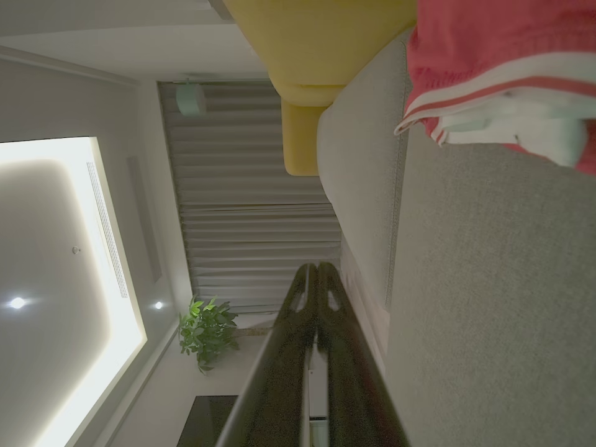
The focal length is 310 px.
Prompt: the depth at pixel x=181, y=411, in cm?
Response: about 274.8 centimeters

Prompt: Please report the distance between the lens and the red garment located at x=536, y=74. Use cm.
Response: about 9.9 centimeters

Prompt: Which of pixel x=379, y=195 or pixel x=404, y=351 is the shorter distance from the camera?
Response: pixel x=404, y=351

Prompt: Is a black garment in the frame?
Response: no

